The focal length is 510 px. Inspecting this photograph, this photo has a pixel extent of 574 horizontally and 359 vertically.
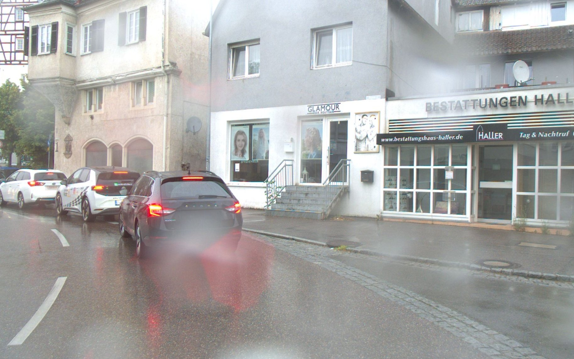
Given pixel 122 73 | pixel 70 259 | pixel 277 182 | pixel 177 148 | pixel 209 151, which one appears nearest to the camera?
pixel 70 259

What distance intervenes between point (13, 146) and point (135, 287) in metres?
41.2

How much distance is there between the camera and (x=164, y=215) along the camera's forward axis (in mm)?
8250

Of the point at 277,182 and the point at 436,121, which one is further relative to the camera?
the point at 277,182

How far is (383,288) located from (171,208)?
11.7 ft

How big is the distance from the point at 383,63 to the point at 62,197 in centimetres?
1112

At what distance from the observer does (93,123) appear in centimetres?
2582

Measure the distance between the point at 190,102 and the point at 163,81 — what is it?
1484 millimetres

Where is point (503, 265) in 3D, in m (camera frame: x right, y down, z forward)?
(3.68, 1.38, 8.55)

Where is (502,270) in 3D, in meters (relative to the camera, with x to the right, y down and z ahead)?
(3.51, 1.41, 8.22)

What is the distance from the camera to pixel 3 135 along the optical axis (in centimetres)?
3828

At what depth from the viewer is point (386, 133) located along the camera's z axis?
16.1 m

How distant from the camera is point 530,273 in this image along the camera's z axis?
801 centimetres

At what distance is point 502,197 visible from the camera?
18682 mm

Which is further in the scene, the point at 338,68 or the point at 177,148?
the point at 177,148

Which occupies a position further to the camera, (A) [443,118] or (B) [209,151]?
(B) [209,151]

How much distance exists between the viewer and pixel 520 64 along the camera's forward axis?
21.9m

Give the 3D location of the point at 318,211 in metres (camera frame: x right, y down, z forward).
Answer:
(0.97, 0.94, 15.78)

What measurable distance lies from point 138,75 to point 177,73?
2226 mm

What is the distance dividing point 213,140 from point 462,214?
10.2 metres

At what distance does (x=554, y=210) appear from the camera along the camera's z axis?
13611mm

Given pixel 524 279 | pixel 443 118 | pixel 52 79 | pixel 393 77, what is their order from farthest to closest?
pixel 52 79
pixel 393 77
pixel 443 118
pixel 524 279

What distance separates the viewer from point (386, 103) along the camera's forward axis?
53.0ft
